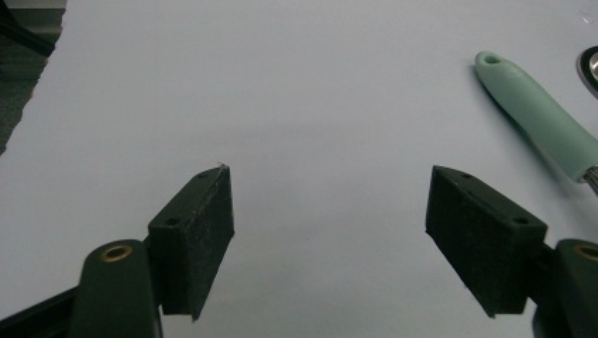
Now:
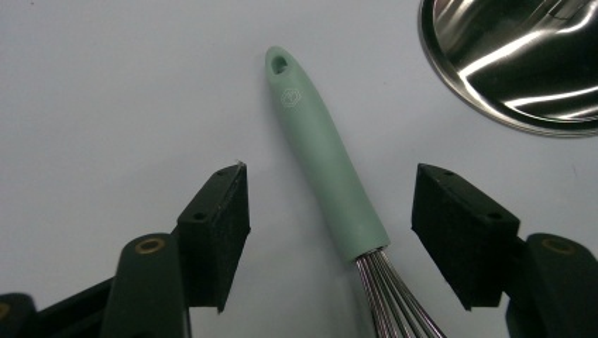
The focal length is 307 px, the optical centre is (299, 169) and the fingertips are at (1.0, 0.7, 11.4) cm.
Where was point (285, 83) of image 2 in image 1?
[503, 67]
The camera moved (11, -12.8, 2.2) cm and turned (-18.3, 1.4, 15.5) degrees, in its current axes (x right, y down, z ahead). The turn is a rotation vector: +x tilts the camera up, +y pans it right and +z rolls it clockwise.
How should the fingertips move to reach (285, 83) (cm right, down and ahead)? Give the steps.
Same point in image 1: (503, 67)
Lens distortion: small
With the camera's turn undone = (503, 67) rotated by (18.3, -1.4, -15.5) degrees = (479, -121)
Parallax in y = -121 - 83 = -204 px
Pixels from centre = -121 - 169 = -290 px
Depth = (focal length * move down - pixels from centre * move ahead) / parallax = (307 * (-12.8) - (-290) * 2.2) / (-204) = (-3929.6 - (-638)) / (-204) = -3291.6 / (-204) = 16.1 cm
Right of the camera = (x - centre x) * depth / focal length = (285 - 299) * 16.1 / 307 = -0.7 cm
Down from the camera = (y - centre y) * depth / focal length = (83 - 169) * 16.1 / 307 = -4.5 cm
Offset = (right, down, depth) - fingertips = (-0.7, -4.5, 16.1) - (1.0, 0.7, 11.4) = (-1.7, -5.2, 4.7) cm
If I closed now, would that point be between the fingertips? no
